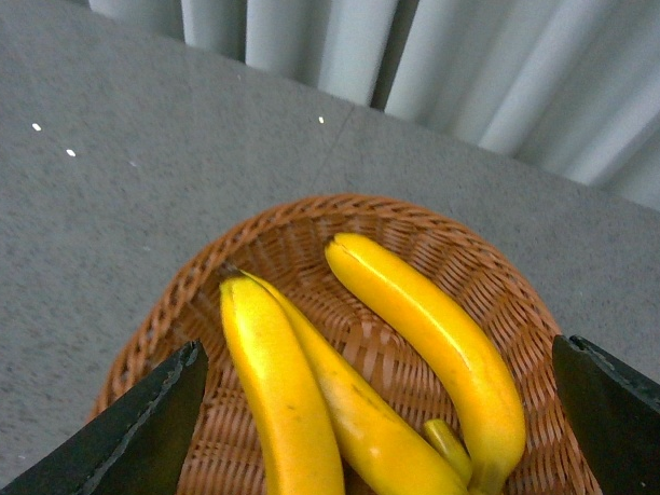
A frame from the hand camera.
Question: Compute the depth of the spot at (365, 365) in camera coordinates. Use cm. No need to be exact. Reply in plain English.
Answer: Relative to the camera, the spot at (365, 365) sits at a depth of 30 cm.

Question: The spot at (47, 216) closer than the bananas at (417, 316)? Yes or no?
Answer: No

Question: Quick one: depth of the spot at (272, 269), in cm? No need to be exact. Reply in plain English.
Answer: The spot at (272, 269) lies at roughly 31 cm from the camera.

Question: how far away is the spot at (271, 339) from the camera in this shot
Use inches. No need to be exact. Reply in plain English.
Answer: The spot at (271, 339) sits 9 in from the camera.

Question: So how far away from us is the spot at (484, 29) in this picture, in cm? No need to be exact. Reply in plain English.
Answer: The spot at (484, 29) is at a depth of 43 cm.

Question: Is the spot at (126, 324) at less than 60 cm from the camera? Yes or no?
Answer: Yes

